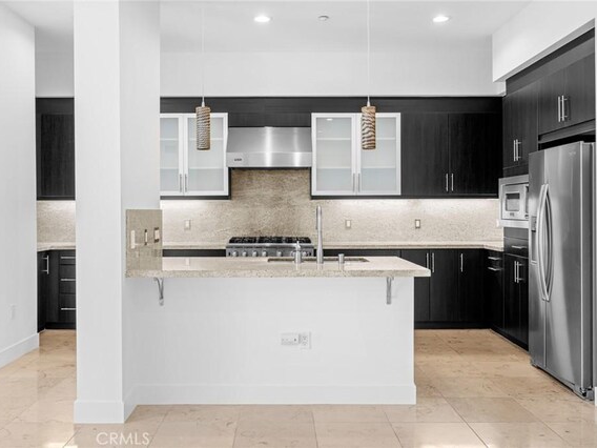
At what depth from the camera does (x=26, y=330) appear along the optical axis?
205 inches

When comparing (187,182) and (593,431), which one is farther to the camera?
(187,182)

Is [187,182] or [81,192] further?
[187,182]

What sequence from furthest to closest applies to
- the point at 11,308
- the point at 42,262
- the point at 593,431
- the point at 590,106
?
the point at 42,262
the point at 11,308
the point at 590,106
the point at 593,431

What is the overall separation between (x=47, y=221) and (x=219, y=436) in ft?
14.5

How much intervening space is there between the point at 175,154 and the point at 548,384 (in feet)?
13.5

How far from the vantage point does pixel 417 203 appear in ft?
22.1

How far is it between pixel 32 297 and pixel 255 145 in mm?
2575

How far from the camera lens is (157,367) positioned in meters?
3.82

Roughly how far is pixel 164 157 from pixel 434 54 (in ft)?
10.1

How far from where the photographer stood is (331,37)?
227 inches

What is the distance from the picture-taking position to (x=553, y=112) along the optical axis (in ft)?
15.3

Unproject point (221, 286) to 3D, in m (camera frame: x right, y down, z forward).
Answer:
(-0.50, 0.40, 3.83)

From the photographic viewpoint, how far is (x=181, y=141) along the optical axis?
6255mm

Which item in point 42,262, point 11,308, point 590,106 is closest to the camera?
point 590,106

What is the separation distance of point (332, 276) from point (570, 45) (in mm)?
2569

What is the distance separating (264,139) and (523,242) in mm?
2721

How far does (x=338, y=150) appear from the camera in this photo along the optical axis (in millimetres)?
6353

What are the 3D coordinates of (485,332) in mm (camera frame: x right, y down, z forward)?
(1902, 1109, 6094)

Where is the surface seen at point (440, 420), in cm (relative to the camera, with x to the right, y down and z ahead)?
(84, 115, 351)

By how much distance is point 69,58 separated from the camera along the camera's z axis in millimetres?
6295

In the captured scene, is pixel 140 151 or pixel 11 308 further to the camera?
pixel 11 308

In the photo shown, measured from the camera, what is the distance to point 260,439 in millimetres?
3197
